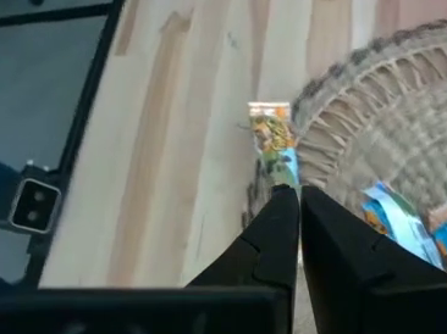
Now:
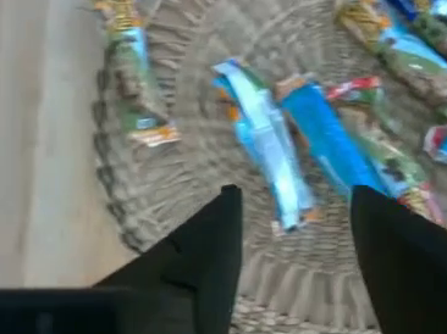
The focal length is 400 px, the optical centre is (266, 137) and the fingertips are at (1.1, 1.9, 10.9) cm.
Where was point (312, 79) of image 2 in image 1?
out of view
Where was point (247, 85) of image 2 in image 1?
[398, 212]
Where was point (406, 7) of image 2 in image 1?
out of view
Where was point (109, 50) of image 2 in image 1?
[265, 168]
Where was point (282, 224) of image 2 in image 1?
out of view
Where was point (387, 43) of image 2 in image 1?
out of view
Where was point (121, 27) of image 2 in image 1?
[277, 147]
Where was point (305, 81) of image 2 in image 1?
out of view
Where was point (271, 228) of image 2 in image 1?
out of view
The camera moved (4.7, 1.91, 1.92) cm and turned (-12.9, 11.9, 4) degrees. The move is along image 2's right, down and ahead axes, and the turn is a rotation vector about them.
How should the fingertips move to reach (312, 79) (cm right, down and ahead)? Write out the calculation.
Same point in image 1: out of view, so can't triangulate
Depth by eye ≈ 29.0 cm
Right of the camera = (x - centre x) * depth / focal length = (312 - 266) * 29.0 / 400 = 3.3 cm
Down from the camera = (y - centre y) * depth / focal length = (79 - 137) * 29.0 / 400 = -4.2 cm
From the fingertips = (right, down, depth) - fingertips = (3.3, -4.2, 29.0) - (1.1, 1.9, 10.9) = (2.2, -6.1, 18.1) cm
Between the fingers? no
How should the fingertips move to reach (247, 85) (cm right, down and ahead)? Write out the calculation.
Same point in image 1: (398, 212)
Lens distortion: small
Without the rotation = (398, 212) rotated by (12.9, -11.9, -4) degrees = (311, 114)
Disparity in x = 311 - 247 = 64 px
Pixels from centre = 311 - 266 = 45 px
Depth = (focal length * move right - pixels from centre * move ahead) / disparity = (400 * 4.7 - 45 * 1.92) / 64 = (1880 - 86.4) / 64 = 1793.6 / 64 = 28.0 cm
Right of the camera = (x - centre x) * depth / focal length = (247 - 266) * 28.0 / 400 = -1.3 cm
Down from the camera = (y - centre y) * depth / focal length = (85 - 137) * 28.0 / 400 = -3.6 cm
From the fingertips = (right, down, depth) - fingertips = (-1.3, -3.6, 28.0) - (1.1, 1.9, 10.9) = (-2.4, -5.5, 17.1) cm
Between the fingers? no
